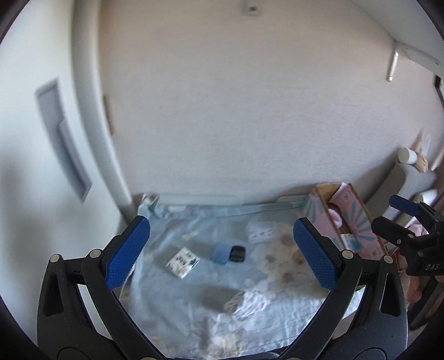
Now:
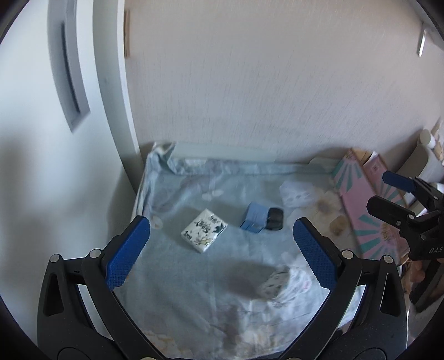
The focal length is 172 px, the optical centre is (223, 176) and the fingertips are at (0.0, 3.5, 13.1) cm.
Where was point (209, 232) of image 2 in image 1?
[186, 264]
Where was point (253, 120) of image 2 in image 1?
[219, 175]
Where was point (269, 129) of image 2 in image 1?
[233, 180]
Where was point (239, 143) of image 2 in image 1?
[211, 192]
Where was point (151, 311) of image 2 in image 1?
[146, 320]
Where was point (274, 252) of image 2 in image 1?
[239, 279]
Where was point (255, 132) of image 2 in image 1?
[222, 183]
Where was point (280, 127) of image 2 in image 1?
[243, 178]
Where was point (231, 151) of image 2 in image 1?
[205, 199]
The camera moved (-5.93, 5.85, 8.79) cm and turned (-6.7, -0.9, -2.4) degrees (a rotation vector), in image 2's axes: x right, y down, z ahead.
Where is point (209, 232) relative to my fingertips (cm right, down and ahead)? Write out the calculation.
In image 1: (186, 264)
Lens distortion: too large to triangulate
Estimated depth ≈ 25.7 cm
Right of the camera ≈ -2.1 cm
Down from the camera ≈ 8.8 cm
From the fingertips = (right, down, depth) − fingertips = (-2.1, 8.8, 25.7) − (0.0, 3.5, 13.1) = (-2.1, 5.3, 12.6) cm
Between the fingers? no
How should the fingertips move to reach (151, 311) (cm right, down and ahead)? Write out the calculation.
In image 1: (146, 320)
Lens distortion: too large to triangulate
Estimated depth ≈ 18.1 cm
Right of the camera ≈ -10.8 cm
Down from the camera ≈ 20.5 cm
From the fingertips = (right, down, depth) − fingertips = (-10.8, 20.5, 18.1) − (0.0, 3.5, 13.1) = (-10.8, 17.0, 5.0) cm
Between the fingers? no
